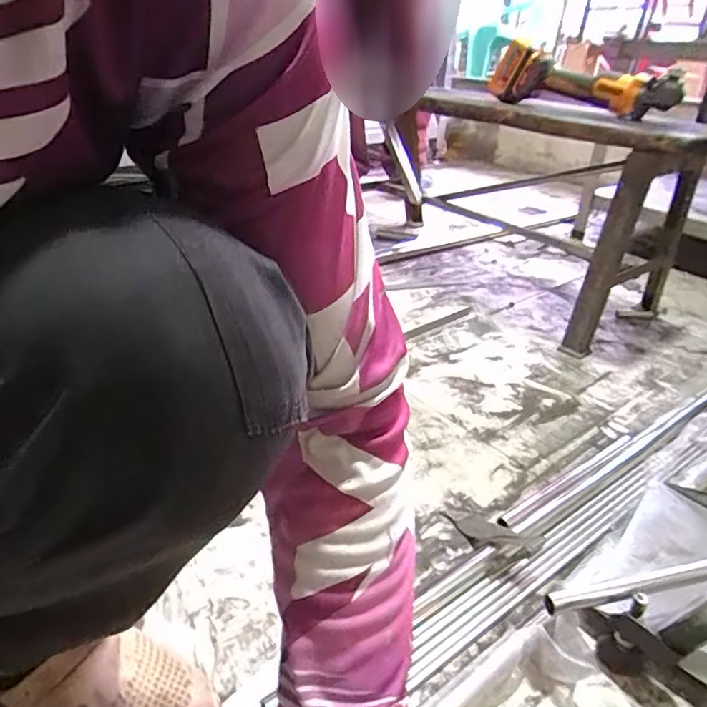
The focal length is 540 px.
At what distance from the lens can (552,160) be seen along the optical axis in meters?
2.557

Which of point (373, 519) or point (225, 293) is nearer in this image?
point (225, 293)

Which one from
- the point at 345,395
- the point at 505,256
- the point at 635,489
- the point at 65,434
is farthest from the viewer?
the point at 505,256

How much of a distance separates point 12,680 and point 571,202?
1865mm

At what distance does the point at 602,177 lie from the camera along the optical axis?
60.84 inches

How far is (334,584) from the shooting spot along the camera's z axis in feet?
0.949

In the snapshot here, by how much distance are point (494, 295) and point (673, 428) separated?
53.4 centimetres

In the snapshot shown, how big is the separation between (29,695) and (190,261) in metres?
0.394

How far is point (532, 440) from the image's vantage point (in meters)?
0.806

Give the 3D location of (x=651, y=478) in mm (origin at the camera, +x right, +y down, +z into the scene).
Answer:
(385, 161, 703)

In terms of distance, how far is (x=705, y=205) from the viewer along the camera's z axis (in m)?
1.474

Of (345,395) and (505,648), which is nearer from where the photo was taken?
(345,395)

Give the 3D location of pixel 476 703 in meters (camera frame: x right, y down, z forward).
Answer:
(0.105, 0.300, 0.467)

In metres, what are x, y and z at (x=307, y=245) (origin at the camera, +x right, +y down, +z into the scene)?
(-0.021, -0.048, 0.244)

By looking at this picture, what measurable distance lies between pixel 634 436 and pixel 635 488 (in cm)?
13.8

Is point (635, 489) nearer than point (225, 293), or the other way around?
point (225, 293)

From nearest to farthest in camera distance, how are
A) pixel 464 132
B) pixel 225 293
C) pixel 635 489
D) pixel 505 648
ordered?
pixel 225 293
pixel 505 648
pixel 635 489
pixel 464 132

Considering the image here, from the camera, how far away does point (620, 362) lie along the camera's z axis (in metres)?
1.012

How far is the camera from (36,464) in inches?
6.39

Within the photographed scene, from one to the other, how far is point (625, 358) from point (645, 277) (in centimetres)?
33.8

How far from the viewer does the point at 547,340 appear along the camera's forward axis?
42.16 inches

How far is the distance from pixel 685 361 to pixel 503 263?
0.540 metres

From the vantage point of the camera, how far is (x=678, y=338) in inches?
42.94
